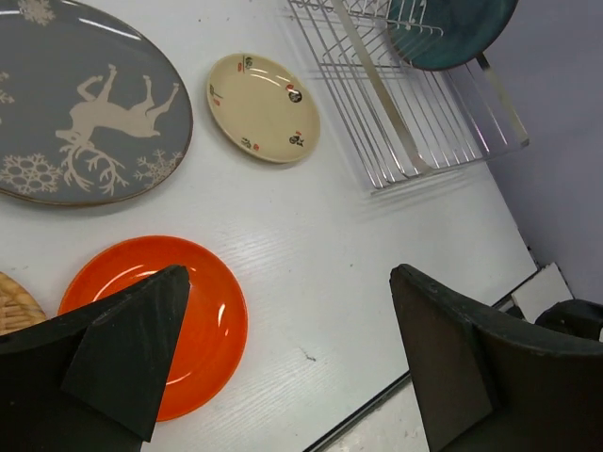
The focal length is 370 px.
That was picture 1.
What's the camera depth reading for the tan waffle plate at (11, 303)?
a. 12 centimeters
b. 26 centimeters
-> b. 26 centimeters
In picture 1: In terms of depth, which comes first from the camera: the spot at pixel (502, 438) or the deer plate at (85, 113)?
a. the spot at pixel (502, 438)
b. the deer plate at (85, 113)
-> a. the spot at pixel (502, 438)
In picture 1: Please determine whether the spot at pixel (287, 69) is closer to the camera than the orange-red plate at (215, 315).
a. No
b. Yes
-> a. No
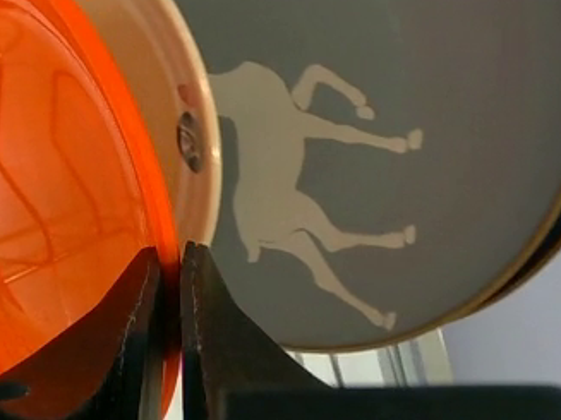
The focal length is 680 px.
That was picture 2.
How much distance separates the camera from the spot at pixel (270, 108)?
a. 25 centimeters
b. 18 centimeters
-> a. 25 centimeters
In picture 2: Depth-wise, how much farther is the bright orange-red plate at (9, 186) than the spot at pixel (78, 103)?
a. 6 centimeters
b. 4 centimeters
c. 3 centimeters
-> c. 3 centimeters
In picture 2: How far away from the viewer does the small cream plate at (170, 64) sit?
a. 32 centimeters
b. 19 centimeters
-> b. 19 centimeters
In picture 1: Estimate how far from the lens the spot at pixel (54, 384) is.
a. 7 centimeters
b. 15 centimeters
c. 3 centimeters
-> a. 7 centimeters
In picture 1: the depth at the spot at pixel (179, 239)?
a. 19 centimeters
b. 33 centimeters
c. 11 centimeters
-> b. 33 centimeters
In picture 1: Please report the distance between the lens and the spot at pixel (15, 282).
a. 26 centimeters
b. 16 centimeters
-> a. 26 centimeters
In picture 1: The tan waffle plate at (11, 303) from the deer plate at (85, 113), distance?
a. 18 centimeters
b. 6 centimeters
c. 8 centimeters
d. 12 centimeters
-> a. 18 centimeters
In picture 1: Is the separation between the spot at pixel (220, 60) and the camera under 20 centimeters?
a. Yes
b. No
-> b. No
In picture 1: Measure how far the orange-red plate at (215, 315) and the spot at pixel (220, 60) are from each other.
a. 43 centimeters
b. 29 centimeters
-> b. 29 centimeters
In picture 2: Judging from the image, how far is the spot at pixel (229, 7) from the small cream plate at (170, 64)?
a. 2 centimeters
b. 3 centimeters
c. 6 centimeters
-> c. 6 centimeters
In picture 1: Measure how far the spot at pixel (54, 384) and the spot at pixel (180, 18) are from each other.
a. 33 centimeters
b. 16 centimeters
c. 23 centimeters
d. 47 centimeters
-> d. 47 centimeters
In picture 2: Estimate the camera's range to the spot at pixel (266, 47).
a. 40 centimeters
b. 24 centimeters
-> b. 24 centimeters
